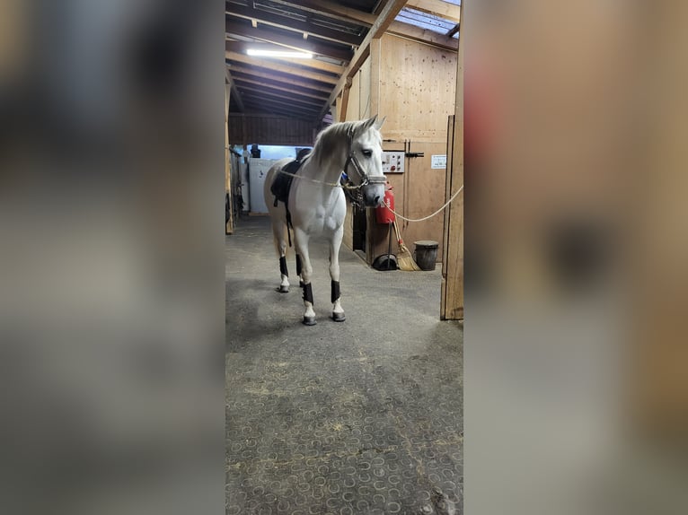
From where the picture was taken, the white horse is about 3.73 m away.
